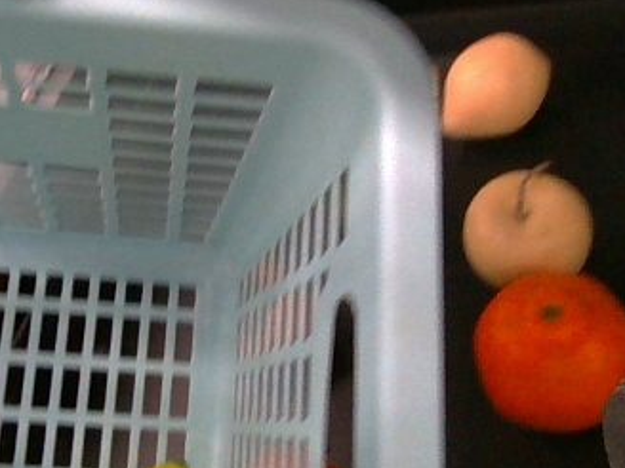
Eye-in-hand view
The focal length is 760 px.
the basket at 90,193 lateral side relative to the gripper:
Left.
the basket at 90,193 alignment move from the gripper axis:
Left 7 cm; down 8 cm.
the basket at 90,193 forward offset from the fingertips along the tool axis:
23 cm.
